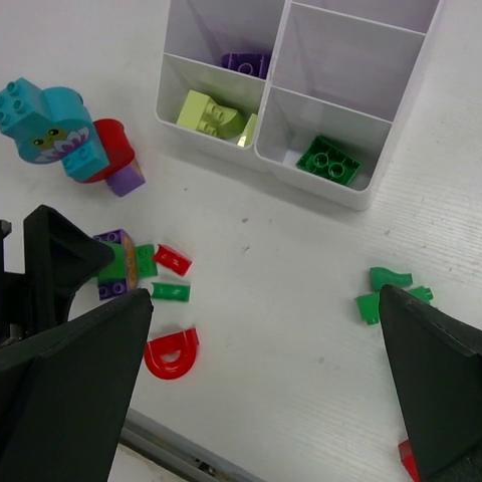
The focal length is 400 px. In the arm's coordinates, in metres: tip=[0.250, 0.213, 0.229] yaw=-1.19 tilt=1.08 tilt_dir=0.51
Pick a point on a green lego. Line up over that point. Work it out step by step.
Green lego: at (323, 160)
Spot straight below the gripper: (327, 308)
Gap right in the image ≈ 0.004 m
Gap up in the image ≈ 0.128 m
Image right, in the arm's axes = (cos(yaw), sin(yaw)) = (cos(-1.19), sin(-1.19)) = (0.372, -0.928)
Image up, in the arm's axes = (-sin(yaw), cos(yaw)) = (0.928, 0.372)
Move = gap right × image right + gap up × image up = 0.004 × (0.372, -0.928) + 0.128 × (0.928, 0.372) = (0.120, 0.044) m
Target = tip + move = (0.250, 0.213) + (0.120, 0.044) = (0.370, 0.257) m
Length of the move = √(0.120² + 0.044²) = 0.128 m
Lined up already (within 0.02 m)? 0.128 ≥ 0.02, so no
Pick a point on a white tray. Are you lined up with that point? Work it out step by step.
White tray: at (350, 57)
Spot straight below the gripper: (327, 308)
Gap right in the image ≈ 0.033 m
Gap up in the image ≈ 0.185 m
Image right, in the arm's axes = (cos(yaw), sin(yaw)) = (cos(-1.19), sin(-1.19)) = (0.372, -0.928)
Image up, in the arm's axes = (-sin(yaw), cos(yaw)) = (0.928, 0.372)
Move = gap right × image right + gap up × image up = 0.033 × (0.372, -0.928) + 0.185 × (0.928, 0.372) = (0.184, 0.038) m
Target = tip + move = (0.250, 0.213) + (0.184, 0.038) = (0.434, 0.251) m
Length of the move = √(0.184² + 0.038²) = 0.188 m
Lined up (within 0.02 m)? 0.188 ≥ 0.02, so no
